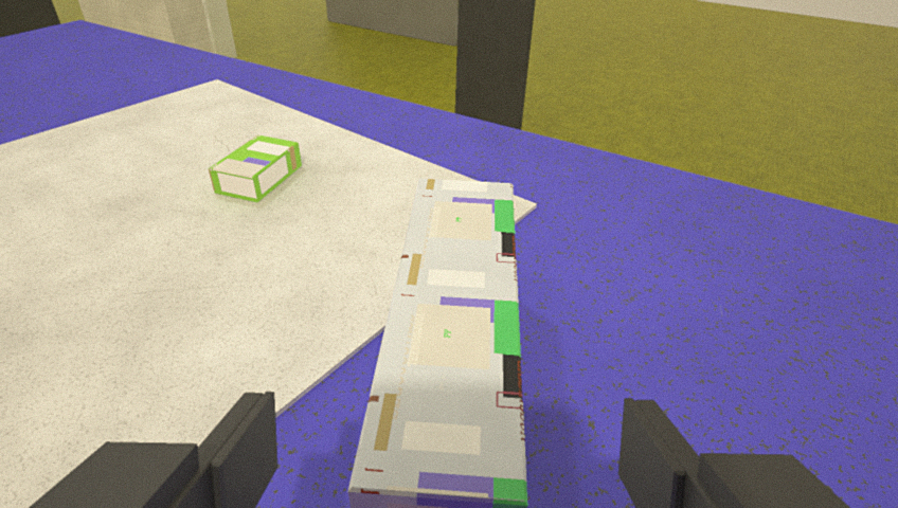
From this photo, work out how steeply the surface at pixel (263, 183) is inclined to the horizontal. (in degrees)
90 deg
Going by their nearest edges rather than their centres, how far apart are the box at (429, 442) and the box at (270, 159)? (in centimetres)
12.2 centimeters
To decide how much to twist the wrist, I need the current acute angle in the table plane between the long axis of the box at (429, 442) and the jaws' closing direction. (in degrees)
87 deg
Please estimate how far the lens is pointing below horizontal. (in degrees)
37 deg
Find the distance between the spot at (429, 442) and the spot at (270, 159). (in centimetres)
25.3 centimeters
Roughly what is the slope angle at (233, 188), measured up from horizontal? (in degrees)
90 deg
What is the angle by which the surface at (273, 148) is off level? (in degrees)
0 deg
